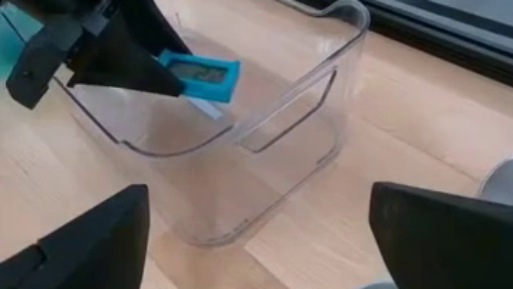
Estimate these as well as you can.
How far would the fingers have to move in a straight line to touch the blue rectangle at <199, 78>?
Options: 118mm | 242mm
242mm
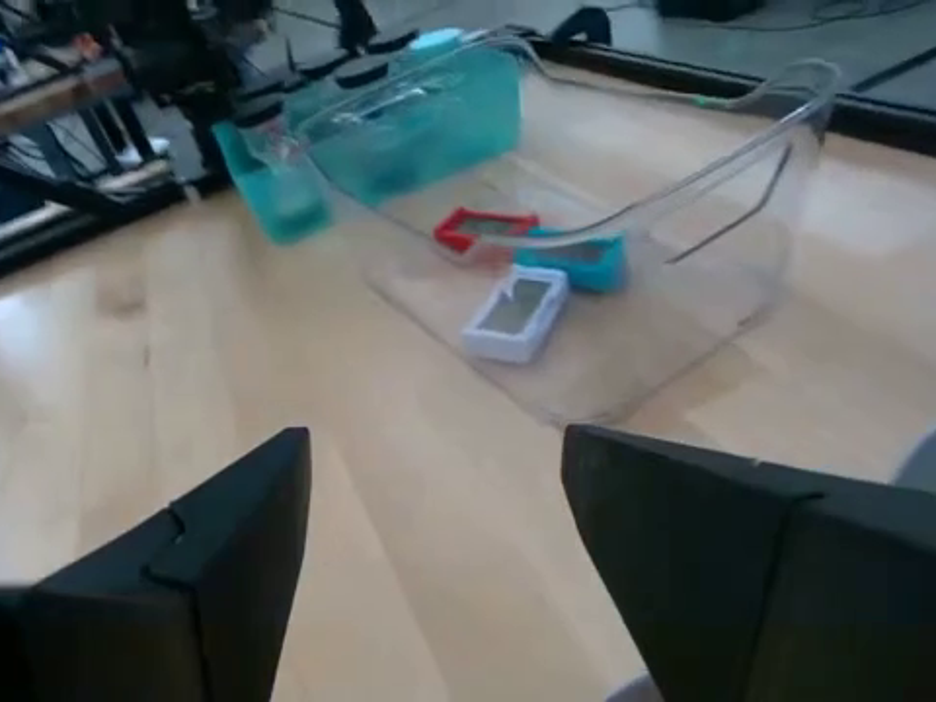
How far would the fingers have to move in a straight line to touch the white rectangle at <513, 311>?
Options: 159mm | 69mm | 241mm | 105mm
241mm
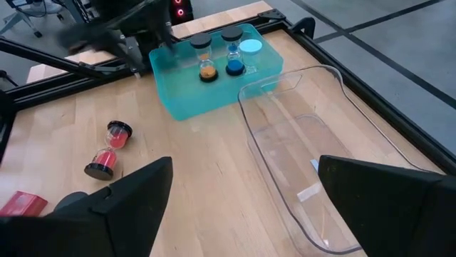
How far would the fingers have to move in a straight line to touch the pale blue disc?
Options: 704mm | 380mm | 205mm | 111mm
380mm
